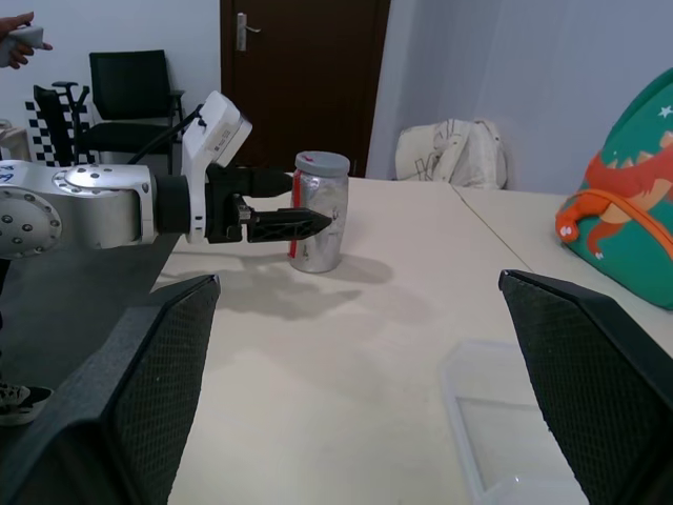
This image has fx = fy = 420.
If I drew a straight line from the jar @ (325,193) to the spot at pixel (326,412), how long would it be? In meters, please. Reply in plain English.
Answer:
0.190m or so.
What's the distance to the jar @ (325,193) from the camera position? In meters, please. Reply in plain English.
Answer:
Maybe 0.378m.
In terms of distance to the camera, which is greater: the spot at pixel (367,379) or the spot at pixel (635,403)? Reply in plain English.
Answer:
The spot at pixel (367,379), I'd say.
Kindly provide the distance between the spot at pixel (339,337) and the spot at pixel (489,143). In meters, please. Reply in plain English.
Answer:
roughly 1.183m
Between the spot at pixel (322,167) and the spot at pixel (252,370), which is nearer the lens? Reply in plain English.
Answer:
The spot at pixel (252,370) is the nearer one.
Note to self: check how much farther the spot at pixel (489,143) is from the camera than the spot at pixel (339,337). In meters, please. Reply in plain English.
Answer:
It's 0.993m farther away.
